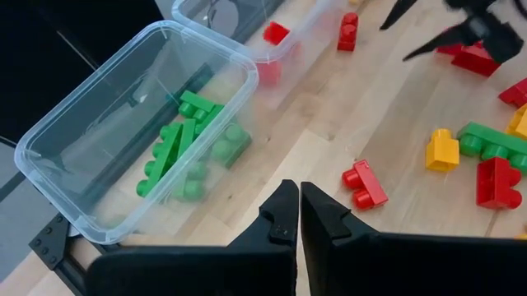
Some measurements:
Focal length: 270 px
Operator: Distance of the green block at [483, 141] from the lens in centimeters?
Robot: 36.5
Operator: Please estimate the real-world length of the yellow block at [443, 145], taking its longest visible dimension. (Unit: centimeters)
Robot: 5.9
